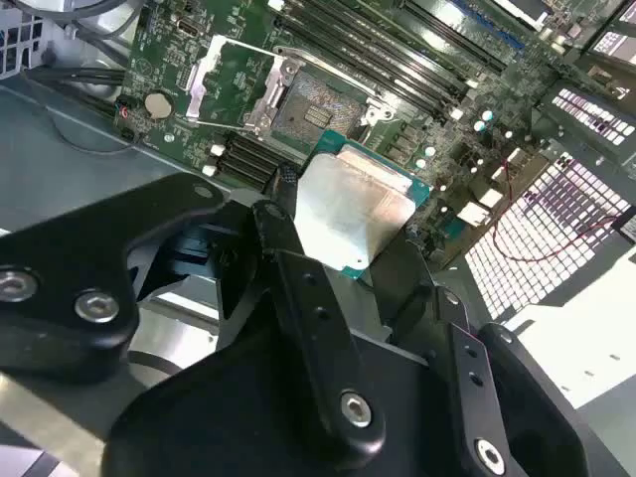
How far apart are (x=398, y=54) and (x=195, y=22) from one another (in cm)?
14.5

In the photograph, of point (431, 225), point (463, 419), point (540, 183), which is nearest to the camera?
point (463, 419)

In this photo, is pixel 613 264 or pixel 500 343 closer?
pixel 500 343

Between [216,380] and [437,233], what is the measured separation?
334mm

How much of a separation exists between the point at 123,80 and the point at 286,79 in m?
0.131

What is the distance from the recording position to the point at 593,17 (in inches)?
10.09

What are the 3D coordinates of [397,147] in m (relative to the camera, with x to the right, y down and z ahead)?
(0.067, -0.073, 0.321)

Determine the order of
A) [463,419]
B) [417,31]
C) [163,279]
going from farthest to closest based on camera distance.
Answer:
1. [417,31]
2. [163,279]
3. [463,419]

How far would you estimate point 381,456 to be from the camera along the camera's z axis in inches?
2.46

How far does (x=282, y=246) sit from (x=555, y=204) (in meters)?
0.249

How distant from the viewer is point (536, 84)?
292mm

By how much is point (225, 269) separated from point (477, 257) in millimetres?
267

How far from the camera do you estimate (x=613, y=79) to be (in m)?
0.227

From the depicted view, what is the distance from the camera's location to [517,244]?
288 millimetres

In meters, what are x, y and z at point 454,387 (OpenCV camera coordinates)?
(0.028, 0.031, 0.080)

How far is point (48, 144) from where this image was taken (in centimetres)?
27.3

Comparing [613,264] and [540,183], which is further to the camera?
[540,183]

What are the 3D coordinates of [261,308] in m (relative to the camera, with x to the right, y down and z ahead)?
(-0.012, 0.016, 0.087)

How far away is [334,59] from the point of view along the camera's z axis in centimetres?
28.4

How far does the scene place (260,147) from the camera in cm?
32.4

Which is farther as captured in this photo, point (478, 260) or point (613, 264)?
point (478, 260)

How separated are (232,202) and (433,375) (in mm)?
68

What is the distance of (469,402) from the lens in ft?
0.248
